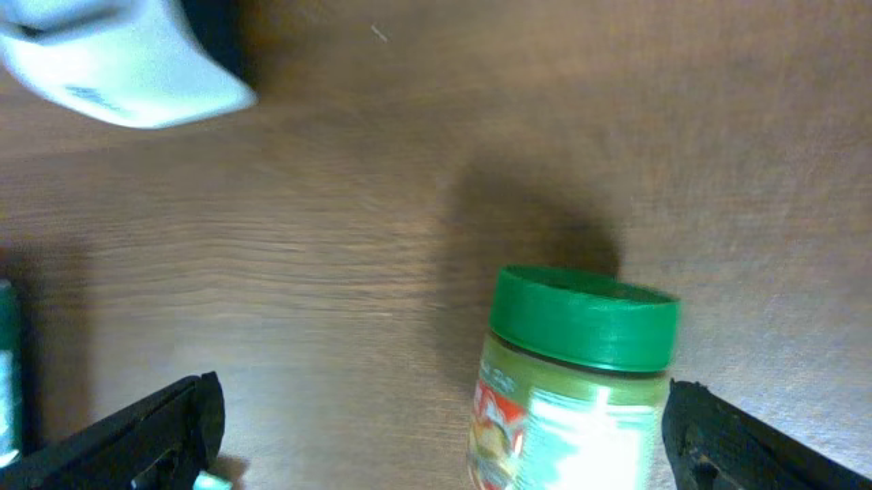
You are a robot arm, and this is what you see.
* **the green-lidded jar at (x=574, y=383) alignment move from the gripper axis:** 4.3 cm right; 2.3 cm down
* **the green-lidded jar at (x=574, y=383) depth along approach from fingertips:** 3.3 cm
